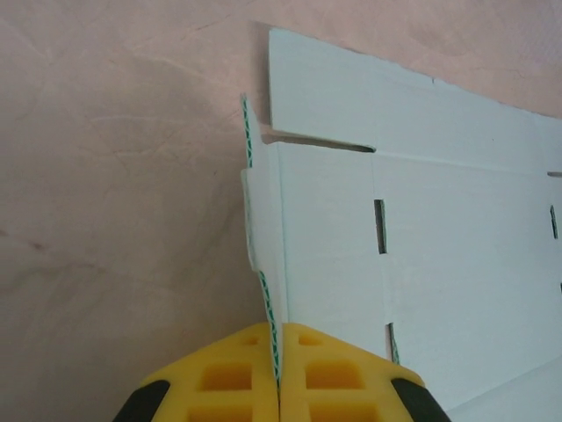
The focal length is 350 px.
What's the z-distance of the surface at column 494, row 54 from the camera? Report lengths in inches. 8.0 inches
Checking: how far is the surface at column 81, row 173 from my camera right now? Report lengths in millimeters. 82 millimeters
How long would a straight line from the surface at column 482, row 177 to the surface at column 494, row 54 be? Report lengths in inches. 3.4 inches
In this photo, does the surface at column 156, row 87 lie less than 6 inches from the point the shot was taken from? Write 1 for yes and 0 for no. 1
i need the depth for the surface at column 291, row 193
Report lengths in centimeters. 11.0 centimeters
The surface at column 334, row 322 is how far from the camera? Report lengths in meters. 0.111 meters
